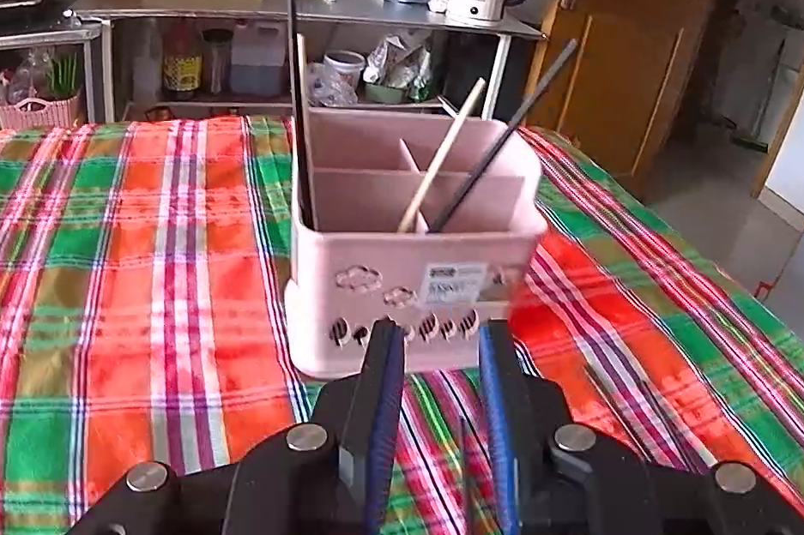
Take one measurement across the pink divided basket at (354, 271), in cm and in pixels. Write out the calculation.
Real size ≈ 17.1 cm
Edge pixels: (407, 369), (426, 116)
Size in pixels = sqrt((426 - 407)^2 + (369 - 116)^2) = 254 px
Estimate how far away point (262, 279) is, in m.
0.38
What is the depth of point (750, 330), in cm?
43.3
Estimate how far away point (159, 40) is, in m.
1.27
